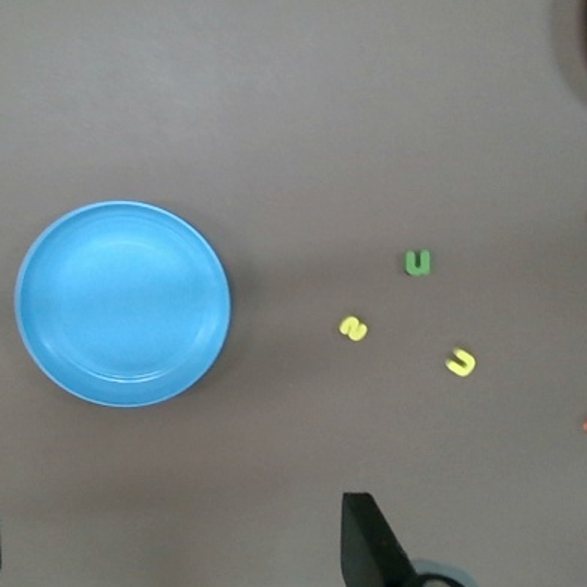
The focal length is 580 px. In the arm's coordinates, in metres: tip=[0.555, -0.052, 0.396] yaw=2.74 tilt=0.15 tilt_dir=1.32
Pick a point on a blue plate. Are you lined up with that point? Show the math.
Blue plate: at (122, 298)
Going straight down, the gripper lands at: (187, 253)
Offset right in the image ≈ -0.064 m
Offset up in the image ≈ -0.043 m
Image right, in the arm's axes = (cos(yaw), sin(yaw)) = (cos(2.74), sin(2.74)) = (-0.920, 0.391)
Image up, in the arm's axes = (-sin(yaw), cos(yaw)) = (-0.391, -0.920)
Move = offset right * image right + offset up * image up = -0.064 * (-0.920, 0.391) + (-0.043) * (-0.391, -0.920) = (0.076, 0.015) m
Goal = tip + move = (0.555, -0.052) + (0.076, 0.015) = (0.631, -0.037) m
Distance to move = sqrt(0.076^2 + 0.015^2) = 0.077 m
Lined up (within 0.02 m)? 0.077 >= 0.02, so no
